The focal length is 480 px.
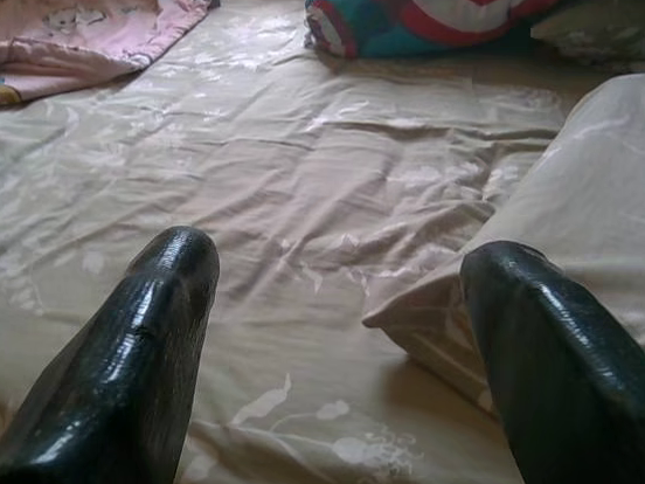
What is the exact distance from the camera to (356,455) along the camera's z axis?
396 millimetres

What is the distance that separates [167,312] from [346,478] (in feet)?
1.219

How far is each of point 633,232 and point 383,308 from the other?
0.794ft

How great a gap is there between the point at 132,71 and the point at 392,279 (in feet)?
2.438

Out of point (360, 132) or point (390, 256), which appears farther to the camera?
point (360, 132)

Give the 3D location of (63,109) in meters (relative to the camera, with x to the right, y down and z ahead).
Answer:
(-0.488, -0.250, 0.849)

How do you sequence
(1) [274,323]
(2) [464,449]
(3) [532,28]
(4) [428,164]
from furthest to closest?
(3) [532,28] > (4) [428,164] > (1) [274,323] > (2) [464,449]

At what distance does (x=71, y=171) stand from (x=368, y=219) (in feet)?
1.537

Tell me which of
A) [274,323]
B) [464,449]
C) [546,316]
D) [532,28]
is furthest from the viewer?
[532,28]

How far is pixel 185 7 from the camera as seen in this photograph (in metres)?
1.197

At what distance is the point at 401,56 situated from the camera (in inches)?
38.52

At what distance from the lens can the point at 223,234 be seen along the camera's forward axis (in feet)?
1.962

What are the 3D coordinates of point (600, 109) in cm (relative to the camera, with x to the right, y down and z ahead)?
(38.2, -18.3, 64.5)

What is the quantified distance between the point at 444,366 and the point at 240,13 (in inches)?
43.91

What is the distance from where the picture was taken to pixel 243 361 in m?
0.463

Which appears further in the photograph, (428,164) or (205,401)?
(428,164)

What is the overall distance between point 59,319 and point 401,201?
1.477 ft

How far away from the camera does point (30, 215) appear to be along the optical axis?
0.627m

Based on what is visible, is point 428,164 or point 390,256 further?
point 428,164

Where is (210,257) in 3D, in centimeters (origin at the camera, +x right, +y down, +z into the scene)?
(-2.5, 0.3, 10.1)

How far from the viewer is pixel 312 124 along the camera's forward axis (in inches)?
31.89

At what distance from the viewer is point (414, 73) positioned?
93.2 centimetres

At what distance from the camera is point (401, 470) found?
38.6cm
